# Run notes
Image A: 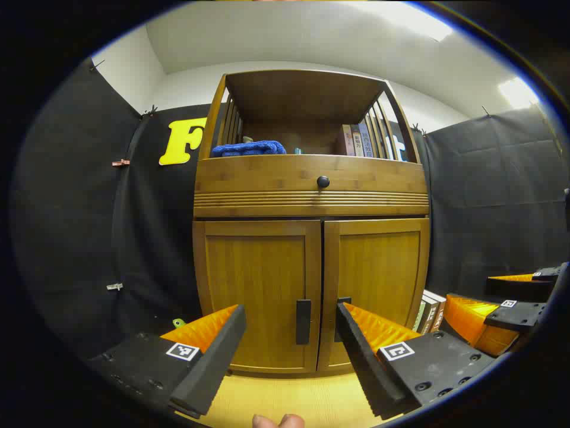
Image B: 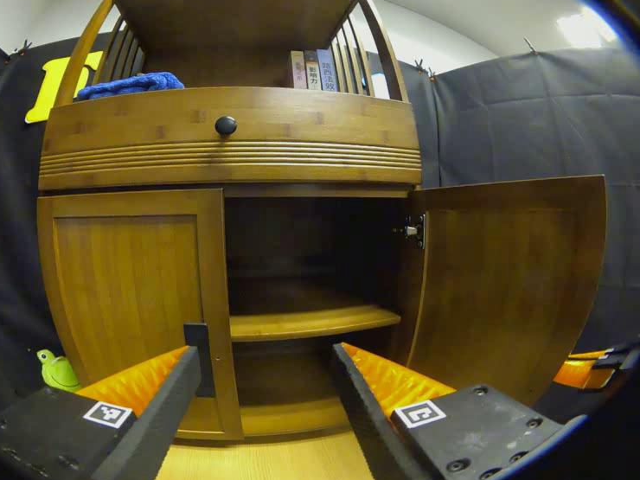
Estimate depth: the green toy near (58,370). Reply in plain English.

0.329 meters.

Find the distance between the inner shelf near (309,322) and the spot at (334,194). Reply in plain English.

About 0.218 meters apart.

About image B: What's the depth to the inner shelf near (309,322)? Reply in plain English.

Around 0.408 meters.

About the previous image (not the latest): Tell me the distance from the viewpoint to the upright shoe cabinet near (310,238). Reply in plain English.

It's 0.394 meters away.

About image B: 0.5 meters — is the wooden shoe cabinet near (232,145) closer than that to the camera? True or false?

true

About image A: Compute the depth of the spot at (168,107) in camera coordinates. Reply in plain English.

Roughly 0.890 meters.

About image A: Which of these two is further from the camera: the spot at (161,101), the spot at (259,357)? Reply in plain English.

The spot at (161,101) is more distant.

